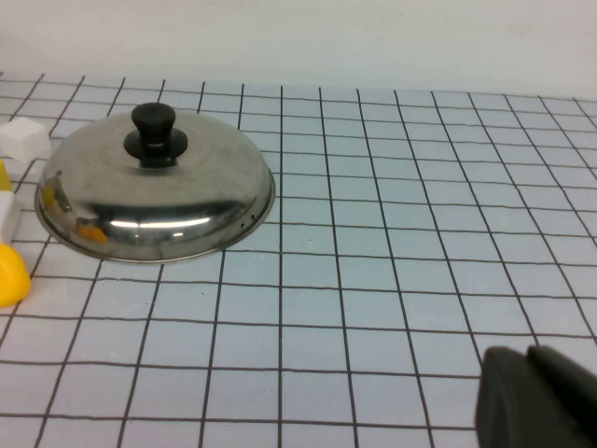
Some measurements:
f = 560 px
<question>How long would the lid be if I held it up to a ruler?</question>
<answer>The overall length of the lid works out to 0.215 m.</answer>
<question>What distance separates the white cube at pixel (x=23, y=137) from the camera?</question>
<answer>Looking through the camera, the white cube at pixel (x=23, y=137) is about 0.559 m away.</answer>
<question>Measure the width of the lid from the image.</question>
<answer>The span of the lid from edge to edge is 0.143 m.</answer>
